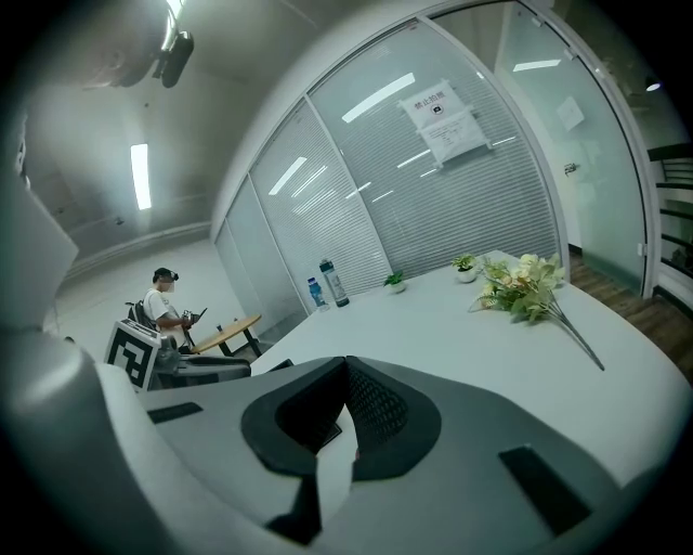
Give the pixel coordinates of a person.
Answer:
(166, 305)

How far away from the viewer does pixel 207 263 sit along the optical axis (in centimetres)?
300.2

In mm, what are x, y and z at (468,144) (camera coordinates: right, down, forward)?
(657, -708, 611)

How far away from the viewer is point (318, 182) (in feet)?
3.912

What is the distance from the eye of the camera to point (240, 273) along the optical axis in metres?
2.656

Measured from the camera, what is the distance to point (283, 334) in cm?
247.7

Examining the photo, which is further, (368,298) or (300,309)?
(300,309)

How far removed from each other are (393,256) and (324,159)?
0.904 m

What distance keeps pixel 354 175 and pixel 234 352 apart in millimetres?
3980

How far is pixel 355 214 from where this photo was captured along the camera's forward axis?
3.663 feet

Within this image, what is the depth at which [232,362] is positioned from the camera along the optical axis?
20.7 centimetres

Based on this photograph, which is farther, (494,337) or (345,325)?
(345,325)

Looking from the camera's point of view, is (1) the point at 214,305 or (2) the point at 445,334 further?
(1) the point at 214,305

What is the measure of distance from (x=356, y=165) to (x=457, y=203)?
0.690m

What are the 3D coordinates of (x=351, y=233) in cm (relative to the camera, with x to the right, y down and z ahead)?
(3.8, -31.8, 119.2)

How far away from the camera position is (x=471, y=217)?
2.470ft

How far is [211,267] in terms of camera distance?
3.052 metres

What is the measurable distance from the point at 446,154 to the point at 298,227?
50.87 inches
